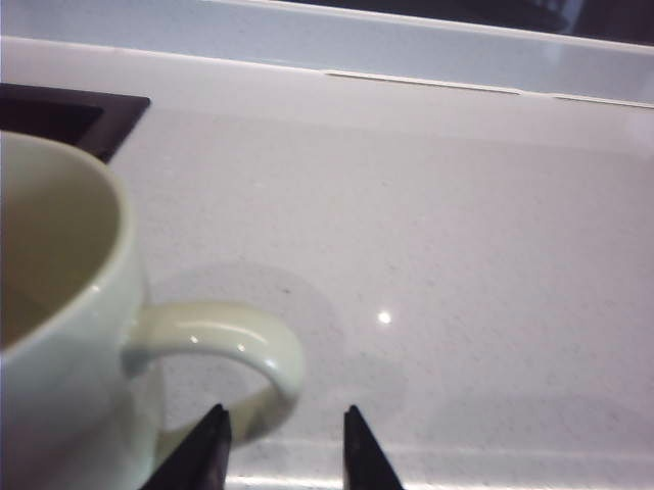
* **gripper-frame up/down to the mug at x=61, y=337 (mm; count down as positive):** -27
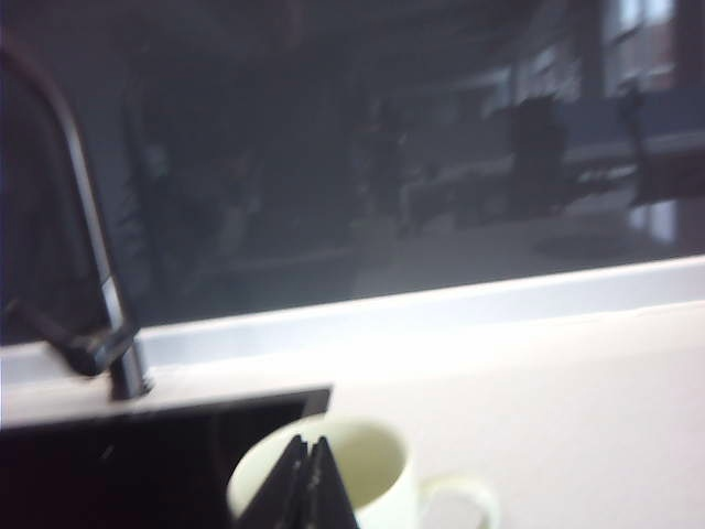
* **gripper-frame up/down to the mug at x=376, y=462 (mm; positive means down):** 153
